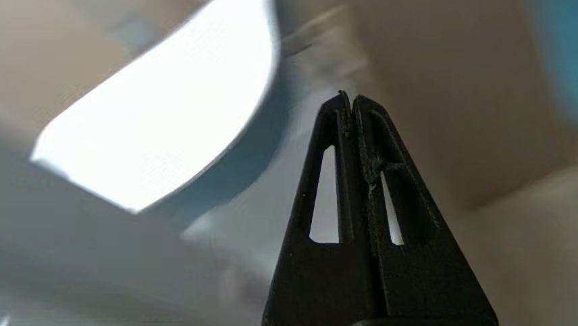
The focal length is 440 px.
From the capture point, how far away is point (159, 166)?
0.444 meters

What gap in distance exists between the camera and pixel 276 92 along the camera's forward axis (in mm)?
416

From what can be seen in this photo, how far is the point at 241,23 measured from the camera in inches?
19.24

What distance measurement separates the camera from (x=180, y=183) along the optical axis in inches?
16.07

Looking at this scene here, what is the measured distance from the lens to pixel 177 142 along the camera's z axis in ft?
1.481
